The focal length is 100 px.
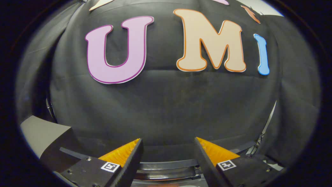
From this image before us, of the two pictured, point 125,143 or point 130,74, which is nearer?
point 130,74

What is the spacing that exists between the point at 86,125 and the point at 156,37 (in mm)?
462

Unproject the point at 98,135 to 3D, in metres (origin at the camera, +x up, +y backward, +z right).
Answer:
(-0.198, -0.341, -0.292)

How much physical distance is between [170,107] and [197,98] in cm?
9.4

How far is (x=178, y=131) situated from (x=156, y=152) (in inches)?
5.67

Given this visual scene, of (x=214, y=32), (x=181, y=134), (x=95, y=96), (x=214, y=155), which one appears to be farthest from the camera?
(x=181, y=134)

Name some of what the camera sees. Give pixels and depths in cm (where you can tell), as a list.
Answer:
- black cloth wall (168, 108): 33.1 cm
- washing machine (168, 179)
- grey slanted panel (42, 133)

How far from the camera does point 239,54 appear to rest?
289 mm

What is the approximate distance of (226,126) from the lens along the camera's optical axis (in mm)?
370

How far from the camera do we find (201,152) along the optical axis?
0.325ft

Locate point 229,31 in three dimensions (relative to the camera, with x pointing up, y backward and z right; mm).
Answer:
(259, -258, 220)

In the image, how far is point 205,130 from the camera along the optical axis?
36.6 centimetres

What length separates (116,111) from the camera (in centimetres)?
32.4

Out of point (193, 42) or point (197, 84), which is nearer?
point (193, 42)

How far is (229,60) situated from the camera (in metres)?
0.294

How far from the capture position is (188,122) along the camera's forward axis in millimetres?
350

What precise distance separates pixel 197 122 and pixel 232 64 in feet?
0.895

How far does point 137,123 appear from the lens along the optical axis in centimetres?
33.9
